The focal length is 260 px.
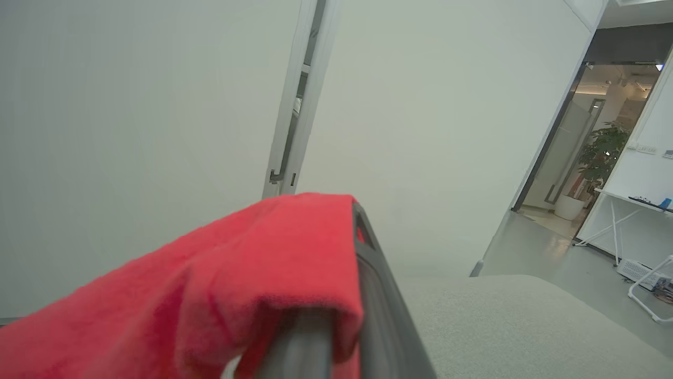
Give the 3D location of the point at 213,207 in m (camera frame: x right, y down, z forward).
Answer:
(-0.298, 0.046, 0.617)

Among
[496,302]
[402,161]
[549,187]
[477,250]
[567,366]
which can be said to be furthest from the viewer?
[549,187]

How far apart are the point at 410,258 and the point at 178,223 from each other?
2.542 feet

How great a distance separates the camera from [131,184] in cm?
52.8

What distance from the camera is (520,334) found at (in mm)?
472

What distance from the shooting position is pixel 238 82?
53.6cm

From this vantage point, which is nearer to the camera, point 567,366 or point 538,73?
point 567,366

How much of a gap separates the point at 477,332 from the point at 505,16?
2.724 feet

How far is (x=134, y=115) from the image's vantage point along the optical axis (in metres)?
0.48

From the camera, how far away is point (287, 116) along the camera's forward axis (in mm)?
606

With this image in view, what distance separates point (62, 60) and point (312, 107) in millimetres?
461

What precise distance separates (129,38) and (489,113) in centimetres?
96.5

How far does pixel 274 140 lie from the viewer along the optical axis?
61.7 cm

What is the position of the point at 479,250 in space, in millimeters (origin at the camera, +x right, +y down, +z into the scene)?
(639, 280, 1140)

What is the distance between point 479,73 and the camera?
29.97 inches

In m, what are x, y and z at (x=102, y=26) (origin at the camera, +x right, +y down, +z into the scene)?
(-0.400, -0.277, 0.411)

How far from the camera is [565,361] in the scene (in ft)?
1.40

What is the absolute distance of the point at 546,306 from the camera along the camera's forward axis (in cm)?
59.2

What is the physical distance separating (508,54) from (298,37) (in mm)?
662

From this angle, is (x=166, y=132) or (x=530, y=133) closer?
(x=166, y=132)

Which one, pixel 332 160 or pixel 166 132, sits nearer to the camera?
pixel 166 132

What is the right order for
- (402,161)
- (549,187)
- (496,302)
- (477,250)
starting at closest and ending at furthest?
(496,302) → (402,161) → (477,250) → (549,187)

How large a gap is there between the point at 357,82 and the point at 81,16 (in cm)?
53.3
